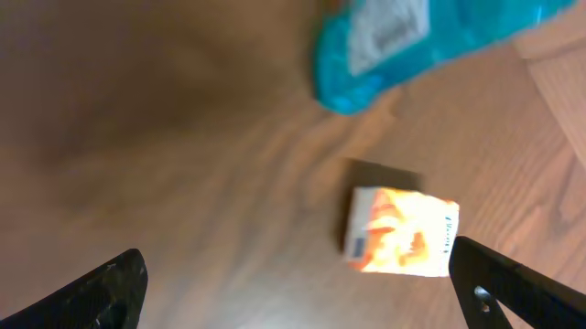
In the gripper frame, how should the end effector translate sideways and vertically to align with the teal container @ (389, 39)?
Right 1.8 inches, up 2.6 inches
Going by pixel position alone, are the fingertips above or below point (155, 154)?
Below
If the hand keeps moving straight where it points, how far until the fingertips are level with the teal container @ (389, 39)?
3.1 inches
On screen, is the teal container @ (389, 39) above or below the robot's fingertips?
Above
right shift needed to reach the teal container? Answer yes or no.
Yes
